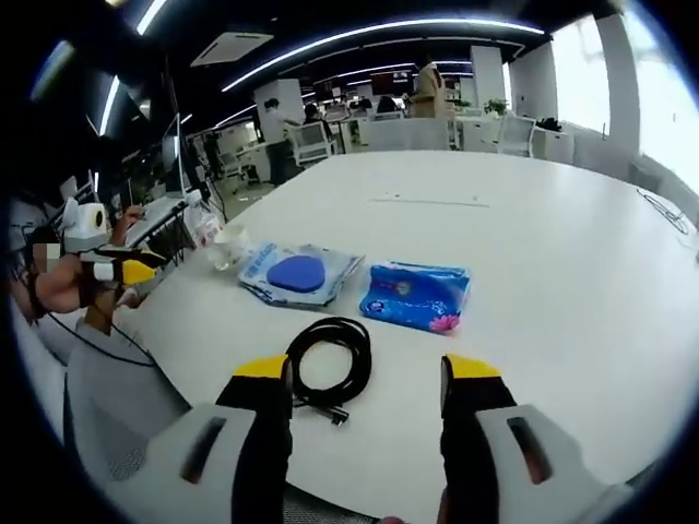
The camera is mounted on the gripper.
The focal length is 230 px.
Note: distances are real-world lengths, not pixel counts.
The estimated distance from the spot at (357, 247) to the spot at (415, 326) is 20.2 cm.
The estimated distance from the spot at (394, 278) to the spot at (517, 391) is 21.0 cm.
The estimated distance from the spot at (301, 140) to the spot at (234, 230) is 296.8 cm.
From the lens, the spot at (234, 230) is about 41.1 cm away.
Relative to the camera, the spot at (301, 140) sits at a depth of 287.1 cm.
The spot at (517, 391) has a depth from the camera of 16.5 cm.
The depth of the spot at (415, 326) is 26.3 cm.
